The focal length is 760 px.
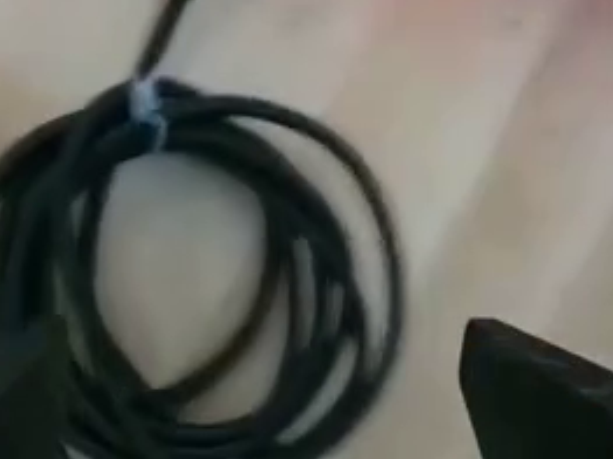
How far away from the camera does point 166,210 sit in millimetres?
170

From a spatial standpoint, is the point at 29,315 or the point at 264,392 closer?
the point at 29,315

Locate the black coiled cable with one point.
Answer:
(185, 297)

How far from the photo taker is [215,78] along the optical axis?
0.173 metres

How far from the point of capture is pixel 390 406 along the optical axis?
7.88 inches

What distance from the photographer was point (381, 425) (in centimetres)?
19.9

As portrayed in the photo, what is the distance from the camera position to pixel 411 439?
204 mm

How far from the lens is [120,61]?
0.533ft

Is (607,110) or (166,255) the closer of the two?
(166,255)

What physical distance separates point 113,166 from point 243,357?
5.7cm

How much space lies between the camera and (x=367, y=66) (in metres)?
0.190

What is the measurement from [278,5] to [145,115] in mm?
50

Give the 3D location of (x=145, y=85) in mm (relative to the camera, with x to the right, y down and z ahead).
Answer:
(-33, -29, 149)

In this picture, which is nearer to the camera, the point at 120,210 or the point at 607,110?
the point at 120,210

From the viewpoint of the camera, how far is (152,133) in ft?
0.493

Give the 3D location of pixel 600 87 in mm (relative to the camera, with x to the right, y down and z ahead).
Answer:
(81, -40, 224)

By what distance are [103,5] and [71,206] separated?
47mm

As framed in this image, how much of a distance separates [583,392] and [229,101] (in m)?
0.096
